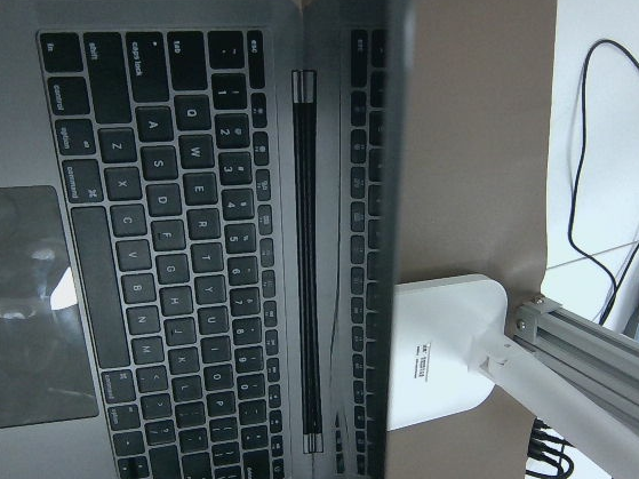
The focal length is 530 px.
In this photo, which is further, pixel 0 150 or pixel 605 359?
pixel 605 359

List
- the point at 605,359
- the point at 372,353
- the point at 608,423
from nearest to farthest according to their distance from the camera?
the point at 372,353 → the point at 608,423 → the point at 605,359

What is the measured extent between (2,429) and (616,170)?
2.014 feet

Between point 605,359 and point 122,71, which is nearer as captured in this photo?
point 122,71

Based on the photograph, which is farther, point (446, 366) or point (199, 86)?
point (446, 366)

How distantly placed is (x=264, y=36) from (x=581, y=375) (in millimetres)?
317

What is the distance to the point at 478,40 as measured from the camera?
356mm

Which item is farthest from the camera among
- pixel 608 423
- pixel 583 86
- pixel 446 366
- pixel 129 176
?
pixel 583 86

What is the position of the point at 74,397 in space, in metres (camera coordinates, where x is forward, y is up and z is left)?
(0.297, -0.089, 0.138)

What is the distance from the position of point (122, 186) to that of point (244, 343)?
11.6cm

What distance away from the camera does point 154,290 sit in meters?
0.298

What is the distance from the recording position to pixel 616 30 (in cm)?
53.5

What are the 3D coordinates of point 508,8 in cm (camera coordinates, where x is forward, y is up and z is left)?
(36.0, 15.5, -12.7)

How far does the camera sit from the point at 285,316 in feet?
1.059

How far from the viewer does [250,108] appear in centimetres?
28.5

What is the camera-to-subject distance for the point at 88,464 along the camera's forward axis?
1.018 ft

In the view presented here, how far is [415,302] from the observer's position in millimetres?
380

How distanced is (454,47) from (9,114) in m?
0.262

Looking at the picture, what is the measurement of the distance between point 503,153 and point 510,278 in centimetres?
10.3

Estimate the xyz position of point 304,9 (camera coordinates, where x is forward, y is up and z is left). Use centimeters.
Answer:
(27.8, 11.9, 0.8)

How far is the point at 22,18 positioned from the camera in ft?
0.795

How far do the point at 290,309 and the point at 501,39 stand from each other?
0.760 feet

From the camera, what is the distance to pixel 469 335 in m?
0.409
